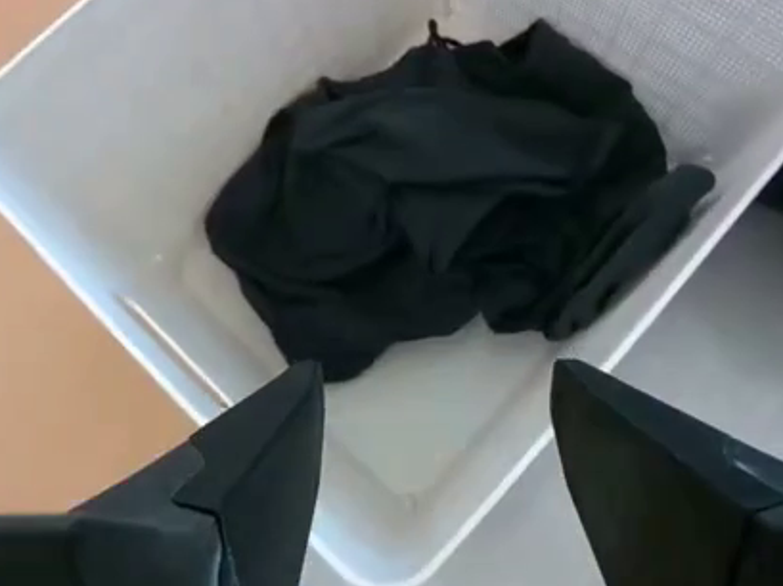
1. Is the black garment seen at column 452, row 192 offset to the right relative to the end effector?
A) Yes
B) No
A
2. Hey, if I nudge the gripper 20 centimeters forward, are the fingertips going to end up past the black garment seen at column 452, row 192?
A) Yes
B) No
B
